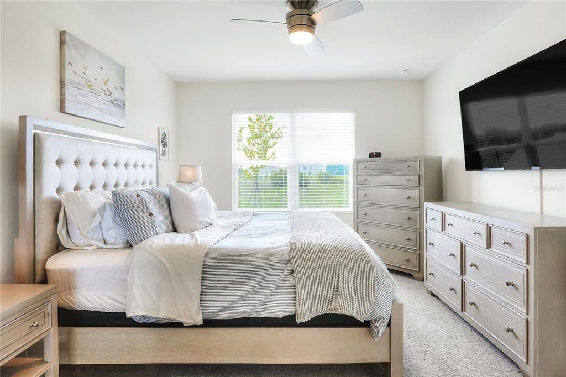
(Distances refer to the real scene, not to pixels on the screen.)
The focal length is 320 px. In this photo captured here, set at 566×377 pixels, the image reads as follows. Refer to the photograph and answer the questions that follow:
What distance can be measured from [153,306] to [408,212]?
291 centimetres

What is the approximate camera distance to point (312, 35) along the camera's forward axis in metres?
2.32

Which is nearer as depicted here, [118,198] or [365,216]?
[118,198]

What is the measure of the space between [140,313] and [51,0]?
2175 mm

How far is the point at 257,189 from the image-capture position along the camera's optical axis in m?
4.58

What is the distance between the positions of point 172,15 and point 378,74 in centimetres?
265

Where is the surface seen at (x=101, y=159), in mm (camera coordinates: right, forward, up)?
(-1415, 2471, 227)

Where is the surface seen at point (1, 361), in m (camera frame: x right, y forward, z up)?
(-1.14, 1.28, -0.70)

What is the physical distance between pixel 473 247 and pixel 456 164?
1517 millimetres

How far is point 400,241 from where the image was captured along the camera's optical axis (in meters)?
3.71

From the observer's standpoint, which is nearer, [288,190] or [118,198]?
[118,198]

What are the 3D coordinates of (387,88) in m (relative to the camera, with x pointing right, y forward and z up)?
(1.46, 4.42, 1.39)

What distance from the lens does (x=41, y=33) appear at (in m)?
2.06

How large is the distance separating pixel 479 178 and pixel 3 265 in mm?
3809

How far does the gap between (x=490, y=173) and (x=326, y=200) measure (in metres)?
2.11

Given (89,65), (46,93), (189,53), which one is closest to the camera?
(46,93)

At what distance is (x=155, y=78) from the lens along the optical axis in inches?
147

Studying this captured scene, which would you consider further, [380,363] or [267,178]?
[267,178]

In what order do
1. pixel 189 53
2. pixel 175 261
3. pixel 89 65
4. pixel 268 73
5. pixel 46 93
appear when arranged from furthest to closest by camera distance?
pixel 268 73 → pixel 189 53 → pixel 89 65 → pixel 46 93 → pixel 175 261

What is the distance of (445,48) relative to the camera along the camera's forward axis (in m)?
3.29

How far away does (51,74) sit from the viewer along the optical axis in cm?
214

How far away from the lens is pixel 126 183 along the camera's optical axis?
2.85 metres

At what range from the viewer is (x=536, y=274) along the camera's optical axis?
5.67 feet
